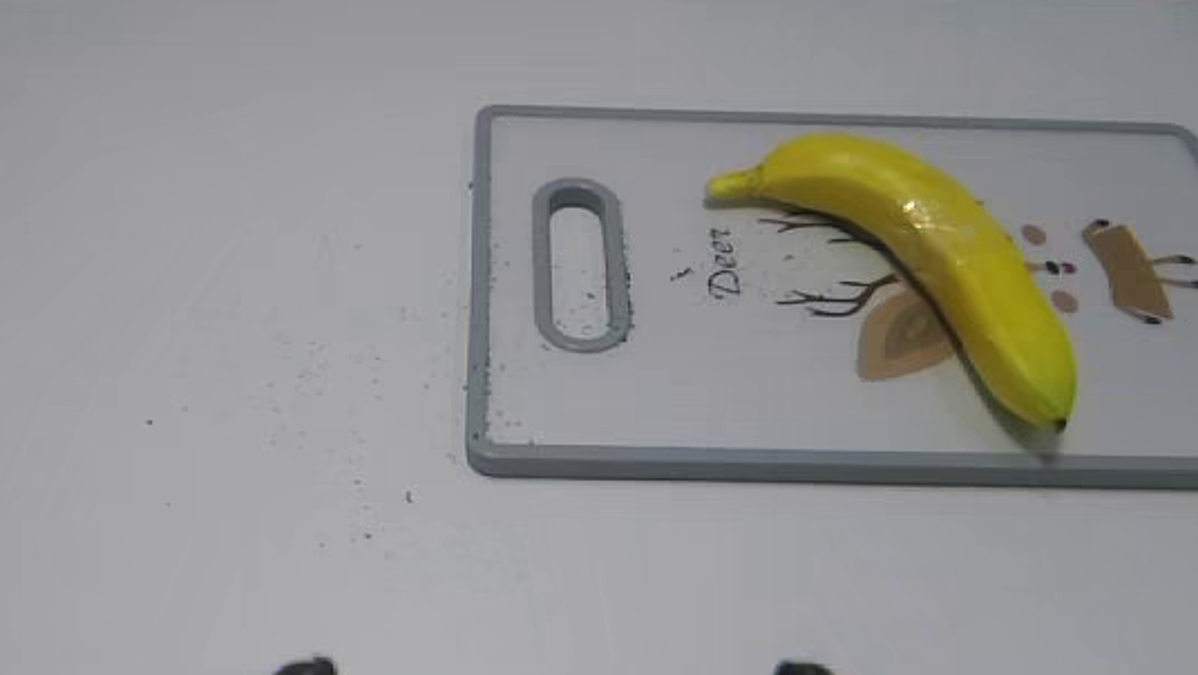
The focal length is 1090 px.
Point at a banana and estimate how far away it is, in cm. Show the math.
Position in the image: (872, 184)
Endpoints: (777, 150), (1075, 360)
Apparent size = √((1075 - 777)² + (360 - 150)²) = 365 px
Real size ≈ 16.0 cm
Distance = focal length · real size / apparent size = 1090 · 16.0 / 365 = 47.8 cm
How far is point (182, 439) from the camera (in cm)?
41.8
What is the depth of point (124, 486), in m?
0.404
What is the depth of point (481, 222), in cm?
49.8
